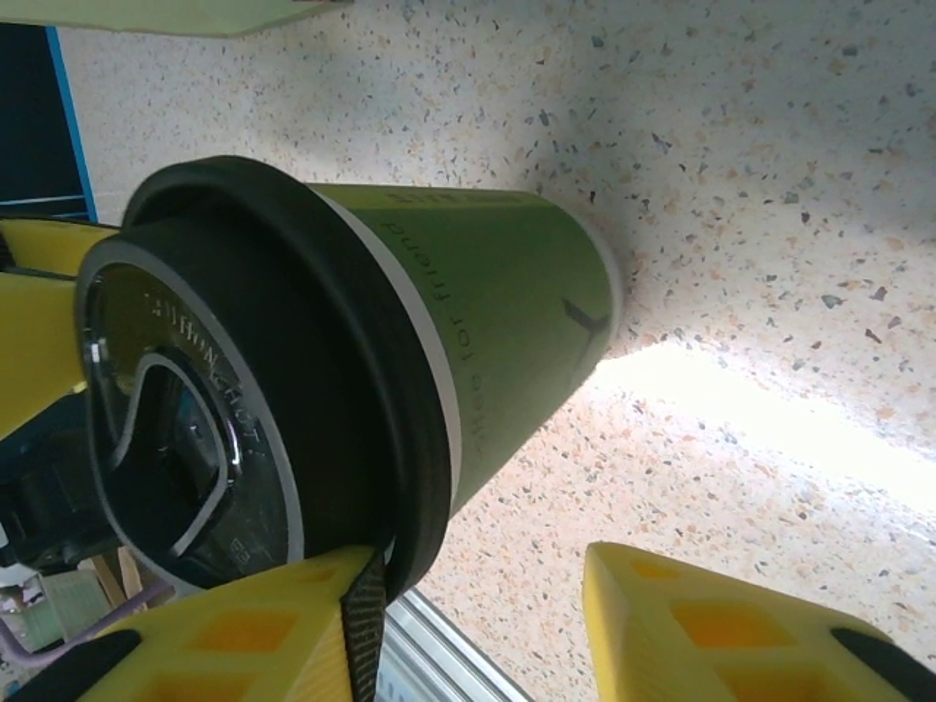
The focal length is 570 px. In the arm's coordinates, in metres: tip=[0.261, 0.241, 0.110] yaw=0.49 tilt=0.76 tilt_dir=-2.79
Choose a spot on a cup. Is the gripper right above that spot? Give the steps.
Cup: at (497, 293)
Spot straight below the gripper: (726, 383)
Error right in the picture: about -0.019 m
Error up in the picture: about 0.037 m
Picture right, in the arm's axes = (cos(yaw), sin(yaw)) = (cos(0.49), sin(0.49)) = (0.882, 0.471)
Picture up, in the arm's axes = (-sin(yaw), cos(yaw)) = (-0.471, 0.882)
Move = error right * picture right + error up * picture up = -0.019 * (0.882, 0.471) + 0.037 * (-0.471, 0.882) = (-0.034, 0.024) m
New position = tip + move = (0.261, 0.241) + (-0.034, 0.024) = (0.227, 0.265) m
Length of the move = sqrt((-0.034)^2 + 0.024^2) = 0.042 m
Lined up (within 0.02 m)? 0.042 >= 0.02, so no
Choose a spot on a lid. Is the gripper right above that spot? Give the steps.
Lid: at (220, 380)
Spot straight below the gripper: (726, 383)
Error right in the picture: about -0.036 m
Error up in the picture: about 0.030 m
Picture right, in the arm's axes = (cos(yaw), sin(yaw)) = (cos(0.49), sin(0.49)) = (0.882, 0.471)
Picture up, in the arm's axes = (-sin(yaw), cos(yaw)) = (-0.471, 0.882)
Move = error right * picture right + error up * picture up = -0.036 * (0.882, 0.471) + 0.030 * (-0.471, 0.882) = (-0.046, 0.010) m
New position = tip + move = (0.261, 0.241) + (-0.046, 0.010) = (0.215, 0.251) m
Length of the move = sqrt((-0.046)^2 + 0.010^2) = 0.047 m
Lined up (within 0.02 m)? 0.047 >= 0.02, so no
